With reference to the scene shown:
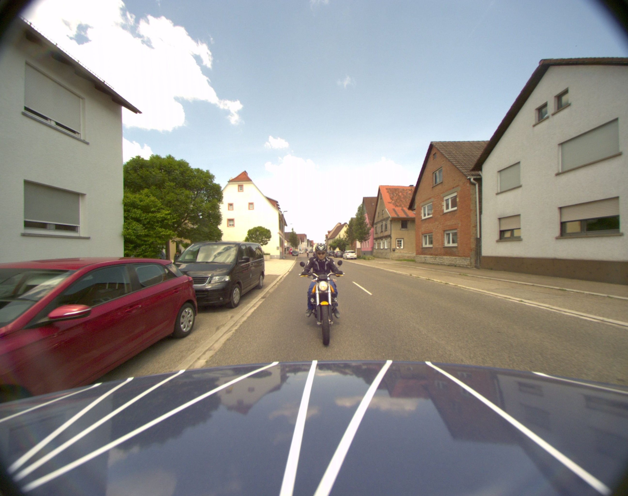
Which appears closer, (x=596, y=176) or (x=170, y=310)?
(x=170, y=310)

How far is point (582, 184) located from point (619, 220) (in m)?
1.90

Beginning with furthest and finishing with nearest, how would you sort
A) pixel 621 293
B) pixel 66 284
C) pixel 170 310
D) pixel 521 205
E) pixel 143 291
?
pixel 521 205, pixel 621 293, pixel 170 310, pixel 143 291, pixel 66 284

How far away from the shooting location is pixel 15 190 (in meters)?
5.38

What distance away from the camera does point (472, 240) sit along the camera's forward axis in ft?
48.0

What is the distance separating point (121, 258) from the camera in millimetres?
8269

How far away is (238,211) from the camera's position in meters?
37.2

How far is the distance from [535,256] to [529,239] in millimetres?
875

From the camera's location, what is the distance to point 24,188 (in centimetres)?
570

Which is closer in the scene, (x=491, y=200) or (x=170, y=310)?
(x=170, y=310)

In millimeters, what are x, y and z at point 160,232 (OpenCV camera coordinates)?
(-6761, -787, 9658)

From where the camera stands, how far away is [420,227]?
21.8 meters

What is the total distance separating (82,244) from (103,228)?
0.88 metres

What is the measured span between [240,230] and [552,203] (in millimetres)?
35901

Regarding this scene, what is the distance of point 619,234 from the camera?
7.56 meters

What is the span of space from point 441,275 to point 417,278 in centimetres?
246

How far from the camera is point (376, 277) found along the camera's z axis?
13.2 m

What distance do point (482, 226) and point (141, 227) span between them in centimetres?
1910

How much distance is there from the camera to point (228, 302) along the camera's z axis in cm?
555

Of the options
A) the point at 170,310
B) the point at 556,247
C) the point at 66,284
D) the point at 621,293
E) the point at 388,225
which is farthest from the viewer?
the point at 388,225

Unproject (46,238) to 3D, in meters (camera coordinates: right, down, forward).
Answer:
(-7.53, -0.33, 6.18)

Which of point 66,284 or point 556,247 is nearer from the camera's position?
point 66,284

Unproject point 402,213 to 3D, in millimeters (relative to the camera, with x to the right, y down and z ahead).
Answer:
(12305, -5292, 31169)
